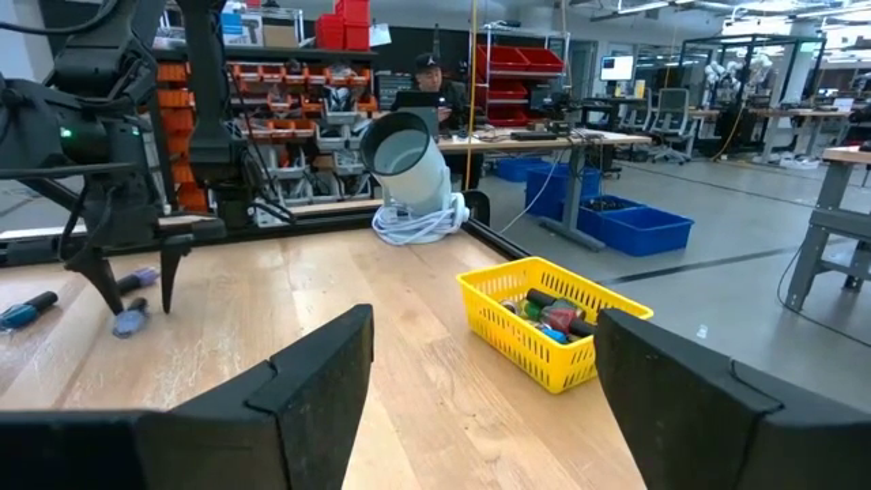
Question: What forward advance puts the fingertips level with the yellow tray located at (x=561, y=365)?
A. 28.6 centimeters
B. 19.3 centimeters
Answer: B. 19.3 centimeters

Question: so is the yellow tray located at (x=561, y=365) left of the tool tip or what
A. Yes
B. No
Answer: B. No

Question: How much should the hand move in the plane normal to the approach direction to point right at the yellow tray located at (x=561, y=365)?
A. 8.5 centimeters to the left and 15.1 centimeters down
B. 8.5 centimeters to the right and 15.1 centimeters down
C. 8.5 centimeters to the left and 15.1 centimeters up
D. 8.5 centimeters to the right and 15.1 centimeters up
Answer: B. 8.5 centimeters to the right and 15.1 centimeters down

